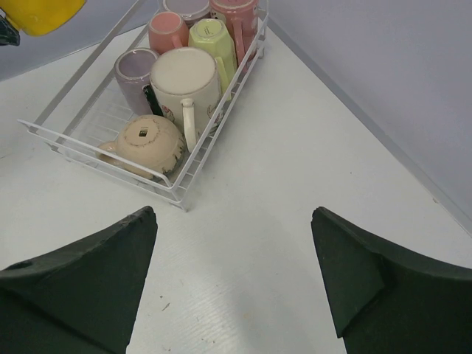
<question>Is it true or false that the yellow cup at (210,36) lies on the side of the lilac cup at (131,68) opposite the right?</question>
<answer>False</answer>
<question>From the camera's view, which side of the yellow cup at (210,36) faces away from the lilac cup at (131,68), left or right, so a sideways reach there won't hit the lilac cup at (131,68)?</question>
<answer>Right</answer>
